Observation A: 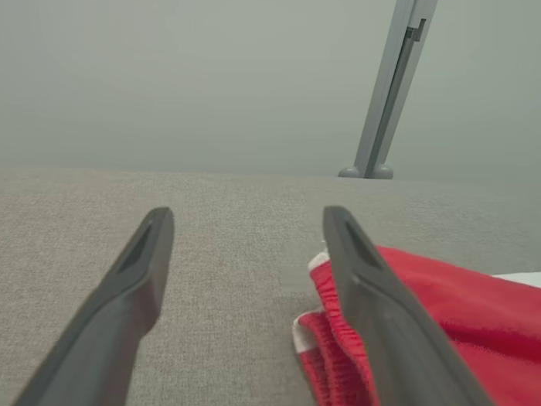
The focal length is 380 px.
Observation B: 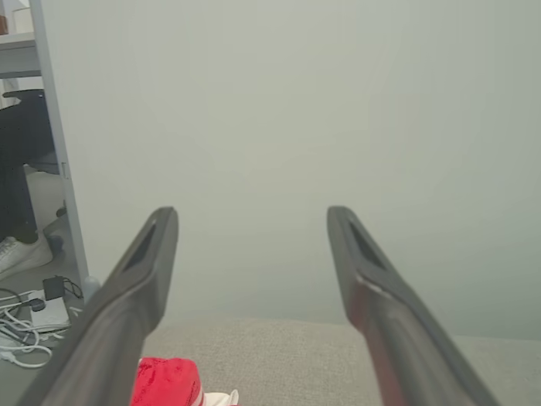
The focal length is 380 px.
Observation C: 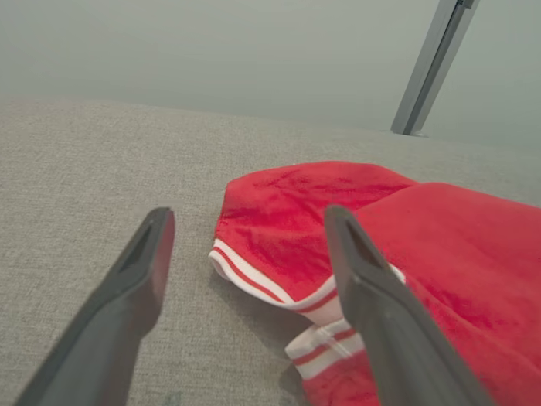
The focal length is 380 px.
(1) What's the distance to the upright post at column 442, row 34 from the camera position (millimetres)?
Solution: 649
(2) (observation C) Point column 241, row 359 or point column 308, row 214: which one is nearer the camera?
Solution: point column 241, row 359
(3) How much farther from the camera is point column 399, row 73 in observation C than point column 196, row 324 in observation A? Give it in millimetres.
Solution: 467
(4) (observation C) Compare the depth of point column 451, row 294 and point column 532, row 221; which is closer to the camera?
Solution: point column 451, row 294
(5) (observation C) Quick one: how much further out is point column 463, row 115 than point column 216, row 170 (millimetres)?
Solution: 447
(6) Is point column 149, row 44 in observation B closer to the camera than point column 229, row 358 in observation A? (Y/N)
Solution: N.
